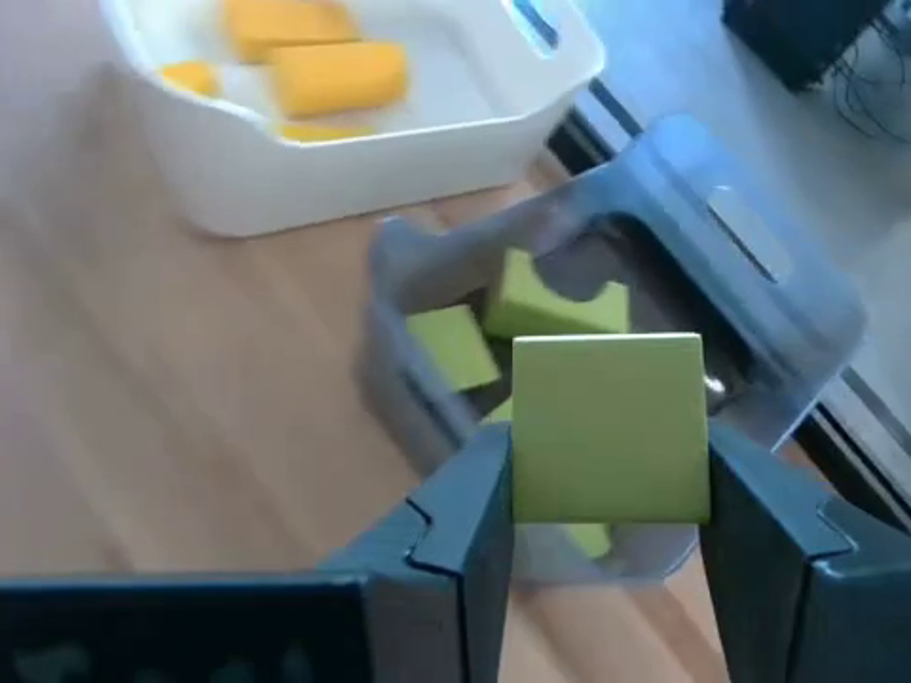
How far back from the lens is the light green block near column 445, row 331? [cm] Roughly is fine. Approximately 25 centimeters
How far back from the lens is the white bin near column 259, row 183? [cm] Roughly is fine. Approximately 23 centimeters
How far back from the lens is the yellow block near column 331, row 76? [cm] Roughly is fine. Approximately 29 centimeters
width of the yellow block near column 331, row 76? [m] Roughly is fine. Approximately 0.03 meters
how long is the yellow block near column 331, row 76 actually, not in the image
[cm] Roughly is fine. Approximately 6 centimeters
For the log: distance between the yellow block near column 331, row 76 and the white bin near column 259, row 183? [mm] Approximately 88 millimeters
